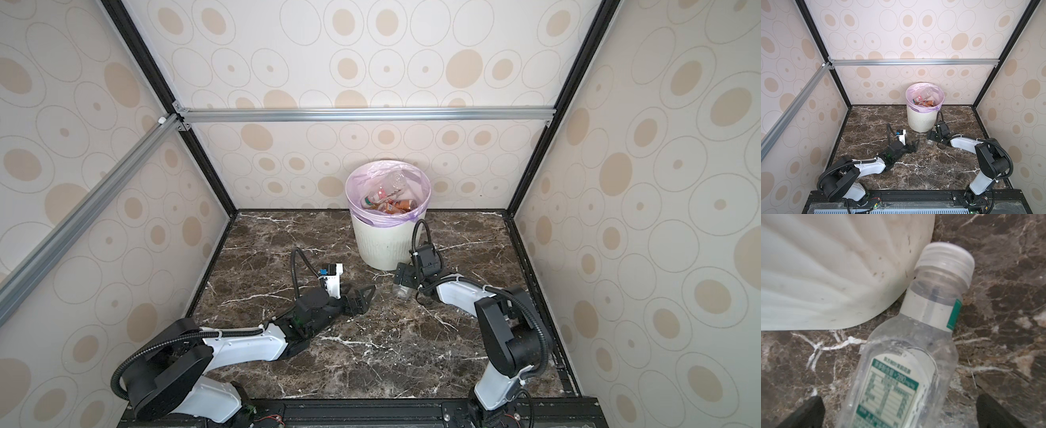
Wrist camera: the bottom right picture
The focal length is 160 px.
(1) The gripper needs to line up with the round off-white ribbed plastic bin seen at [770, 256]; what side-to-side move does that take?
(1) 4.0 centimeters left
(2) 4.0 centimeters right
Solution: 1
